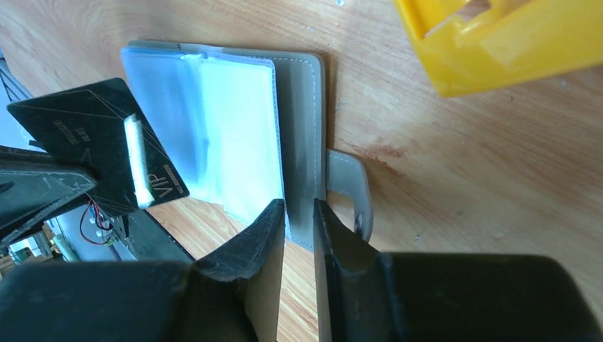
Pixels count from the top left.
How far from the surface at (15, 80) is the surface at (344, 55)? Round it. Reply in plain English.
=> The surface at (344, 55) and the surface at (15, 80) are 23 inches apart.
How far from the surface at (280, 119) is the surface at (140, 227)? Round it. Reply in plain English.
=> The surface at (140, 227) and the surface at (280, 119) are 12 inches apart.
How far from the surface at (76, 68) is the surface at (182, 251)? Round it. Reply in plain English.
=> The surface at (182, 251) and the surface at (76, 68) are 8 inches apart.
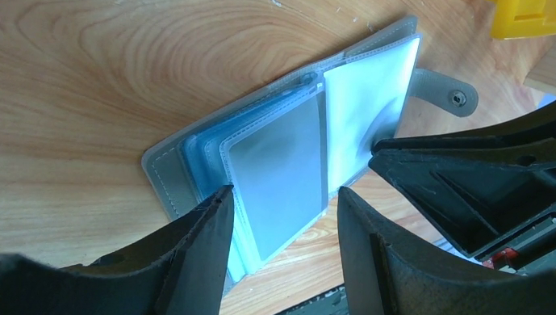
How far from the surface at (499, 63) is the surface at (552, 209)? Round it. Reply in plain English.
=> The surface at (552, 209) and the surface at (499, 63) are 9 inches apart.
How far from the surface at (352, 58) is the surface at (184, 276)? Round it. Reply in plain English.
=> The surface at (184, 276) and the surface at (352, 58) are 5 inches apart.
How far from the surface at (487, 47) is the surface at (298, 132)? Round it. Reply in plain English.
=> The surface at (298, 132) and the surface at (487, 47) are 9 inches apart.
